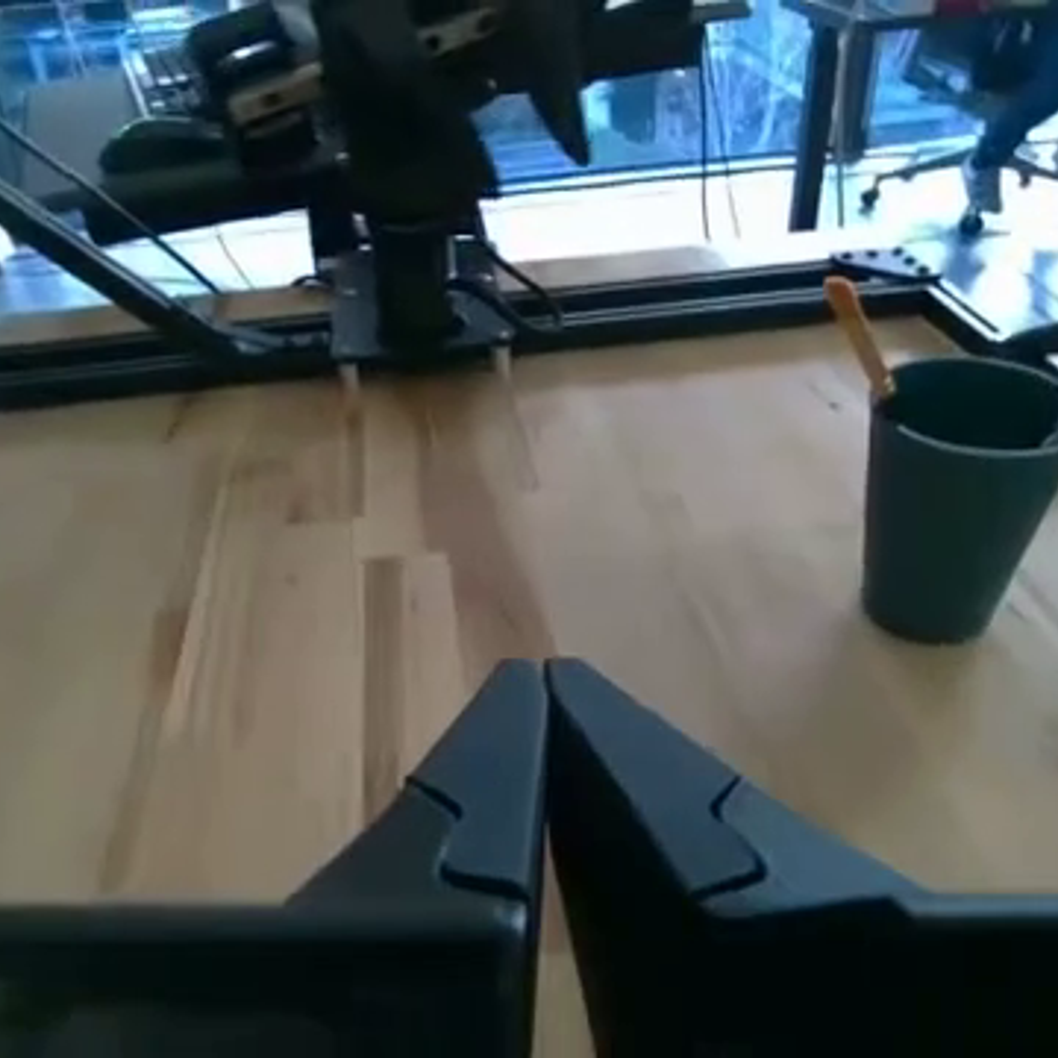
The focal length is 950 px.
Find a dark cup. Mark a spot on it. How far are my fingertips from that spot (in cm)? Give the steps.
Where the fingertips would meet: pixel (559, 691), depth ≈ 10.9 cm
Dark cup: pixel (965, 474), depth ≈ 35.8 cm
Forward = object depth − fingertip depth = 35.8 − 10.9 = 24.9 cm
Right of the fingertips ≈ 17.8 cm
Down from the fingertips ≈ -3.9 cm
Straight-line distance = √(forward² + right² + down²) = √(24.9² + 17.8² + (-3.9)²) = 30.9 cm
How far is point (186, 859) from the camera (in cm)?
35.8
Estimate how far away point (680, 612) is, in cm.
45.2
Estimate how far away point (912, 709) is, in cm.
39.2
